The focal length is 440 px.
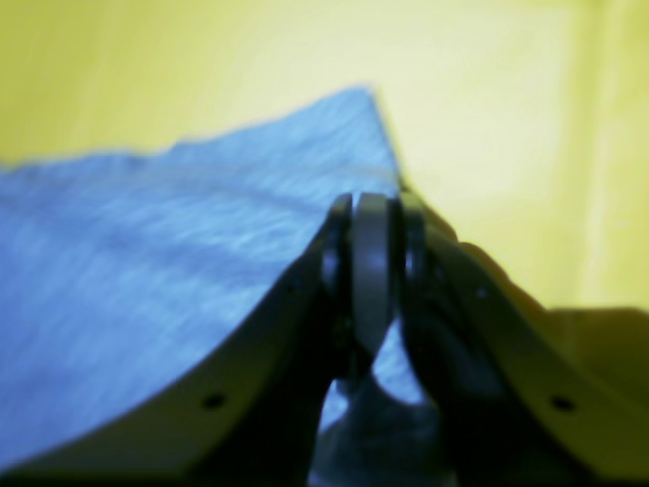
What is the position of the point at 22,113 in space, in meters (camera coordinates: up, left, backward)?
(0.072, 0.165, -0.264)

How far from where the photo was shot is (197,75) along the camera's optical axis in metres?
0.239

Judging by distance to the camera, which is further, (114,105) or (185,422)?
(114,105)

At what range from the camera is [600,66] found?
0.185m

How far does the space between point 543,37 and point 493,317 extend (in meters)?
0.181

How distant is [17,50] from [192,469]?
0.308m

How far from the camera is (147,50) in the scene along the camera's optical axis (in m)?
0.251

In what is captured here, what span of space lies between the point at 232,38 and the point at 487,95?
5.37 inches

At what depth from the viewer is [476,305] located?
0.248 ft

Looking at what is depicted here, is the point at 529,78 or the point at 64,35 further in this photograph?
the point at 64,35

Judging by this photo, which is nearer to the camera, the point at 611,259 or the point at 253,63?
the point at 611,259

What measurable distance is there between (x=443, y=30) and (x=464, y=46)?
0.55 inches

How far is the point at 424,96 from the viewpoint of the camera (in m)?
0.203

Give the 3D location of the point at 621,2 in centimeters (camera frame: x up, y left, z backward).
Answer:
(11.4, -14.0, -18.8)

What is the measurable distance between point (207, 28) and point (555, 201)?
0.653 feet

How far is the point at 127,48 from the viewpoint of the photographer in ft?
0.834

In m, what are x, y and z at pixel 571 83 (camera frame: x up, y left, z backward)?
(0.073, -0.113, -0.187)

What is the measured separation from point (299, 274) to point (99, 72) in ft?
0.739

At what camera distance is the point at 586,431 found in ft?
0.162

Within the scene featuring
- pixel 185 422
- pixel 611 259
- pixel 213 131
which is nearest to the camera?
pixel 185 422

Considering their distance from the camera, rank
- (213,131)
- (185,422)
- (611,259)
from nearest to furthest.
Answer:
1. (185,422)
2. (611,259)
3. (213,131)

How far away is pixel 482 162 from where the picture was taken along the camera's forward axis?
0.623 ft

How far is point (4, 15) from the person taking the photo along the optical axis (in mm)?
283
